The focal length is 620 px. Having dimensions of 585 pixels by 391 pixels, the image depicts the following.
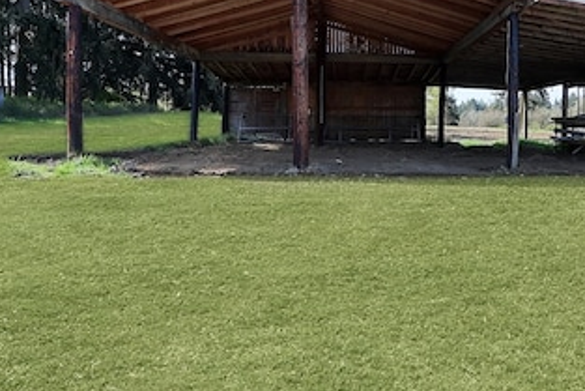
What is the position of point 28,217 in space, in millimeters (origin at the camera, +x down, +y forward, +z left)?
(209, 7009, 2775)

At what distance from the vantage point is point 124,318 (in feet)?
15.0

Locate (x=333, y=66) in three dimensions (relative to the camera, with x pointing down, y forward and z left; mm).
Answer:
(-3931, 18521, -1269)

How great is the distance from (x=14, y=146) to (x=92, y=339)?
1193 centimetres

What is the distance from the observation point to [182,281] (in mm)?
5142

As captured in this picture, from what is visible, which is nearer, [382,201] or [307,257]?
[307,257]

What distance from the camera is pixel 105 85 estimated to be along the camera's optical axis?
40.1m

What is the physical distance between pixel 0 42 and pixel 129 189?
27.3m

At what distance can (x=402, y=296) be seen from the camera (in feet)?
15.4

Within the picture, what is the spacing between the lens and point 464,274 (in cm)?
502

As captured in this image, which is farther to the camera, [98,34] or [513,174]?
[98,34]

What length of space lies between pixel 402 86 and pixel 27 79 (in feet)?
70.6

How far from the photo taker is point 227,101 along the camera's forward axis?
21.4 m

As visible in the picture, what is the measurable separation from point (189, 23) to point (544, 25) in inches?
311

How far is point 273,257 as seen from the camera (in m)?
5.56

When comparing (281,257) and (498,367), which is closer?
(498,367)

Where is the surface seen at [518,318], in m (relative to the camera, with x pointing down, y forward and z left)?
(0.85, 4.25, -1.57)

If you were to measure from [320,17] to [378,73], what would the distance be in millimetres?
3366

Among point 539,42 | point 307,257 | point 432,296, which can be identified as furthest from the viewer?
point 539,42

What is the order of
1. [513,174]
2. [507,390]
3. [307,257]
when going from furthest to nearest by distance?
[513,174] > [307,257] > [507,390]

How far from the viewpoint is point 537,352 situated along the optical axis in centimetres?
381

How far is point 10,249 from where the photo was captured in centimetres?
602

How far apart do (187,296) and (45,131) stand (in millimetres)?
17513
